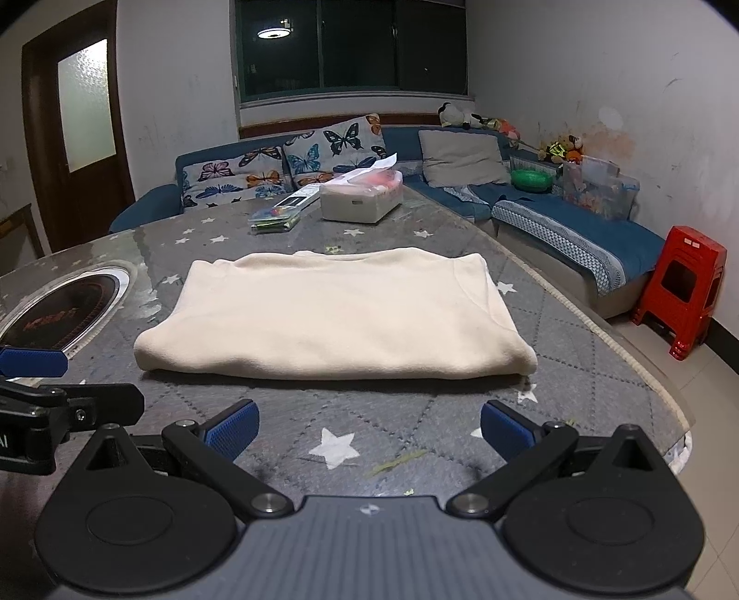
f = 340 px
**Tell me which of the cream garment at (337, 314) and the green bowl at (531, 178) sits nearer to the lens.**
the cream garment

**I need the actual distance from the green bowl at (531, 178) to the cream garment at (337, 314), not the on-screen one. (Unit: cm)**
206.4 centimetres

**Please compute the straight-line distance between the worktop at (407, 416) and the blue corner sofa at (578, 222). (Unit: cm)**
164.8 centimetres

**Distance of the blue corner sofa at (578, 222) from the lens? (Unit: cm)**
139.7 centimetres

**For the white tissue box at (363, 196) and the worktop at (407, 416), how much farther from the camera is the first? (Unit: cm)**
24.9 centimetres

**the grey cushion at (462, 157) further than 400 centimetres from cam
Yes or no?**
no

